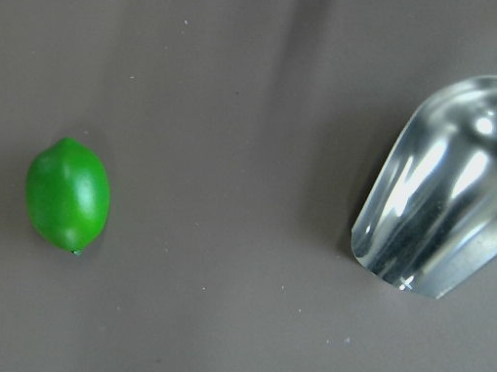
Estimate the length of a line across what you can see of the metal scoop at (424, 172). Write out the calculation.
Real size: about 12.1 cm
Opposite edges: (424, 103), (424, 294)
Size in pixels = 294 - 103 = 191 px
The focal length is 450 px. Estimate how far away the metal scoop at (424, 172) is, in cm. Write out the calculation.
Depth = focal length * real size / size in pixels = 450 * 12.1 / 191 = 28.5 cm
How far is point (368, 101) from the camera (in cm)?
31.8
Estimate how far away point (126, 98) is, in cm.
33.0
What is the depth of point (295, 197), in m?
0.315
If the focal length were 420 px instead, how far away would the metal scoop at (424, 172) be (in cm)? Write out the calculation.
Depth = focal length * real size / size in pixels = 420 * 12.1 / 191 = 26.6 cm
